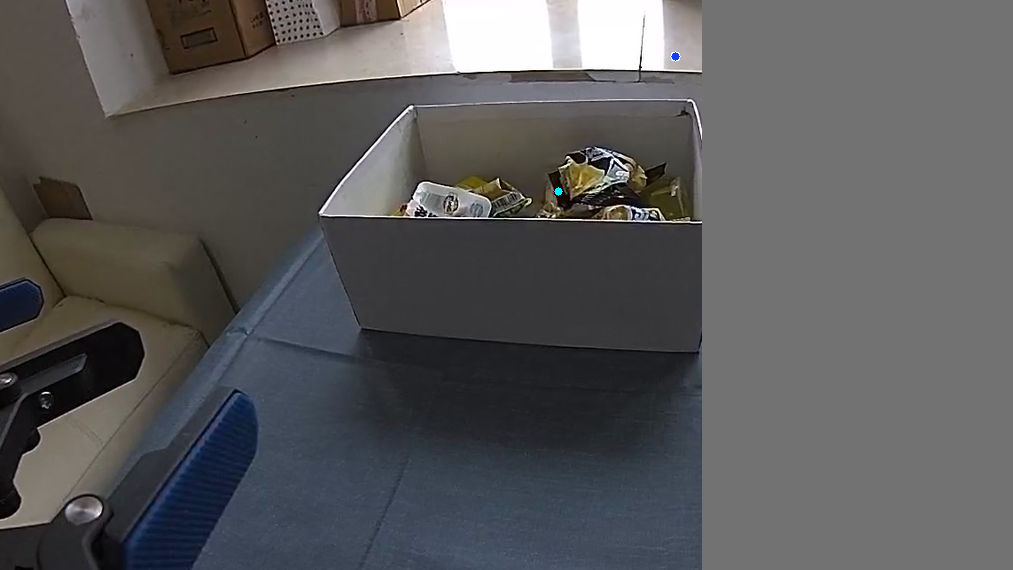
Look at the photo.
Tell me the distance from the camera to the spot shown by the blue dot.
48 cm

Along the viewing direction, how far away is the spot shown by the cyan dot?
45 cm

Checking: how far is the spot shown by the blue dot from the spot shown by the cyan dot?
24 cm

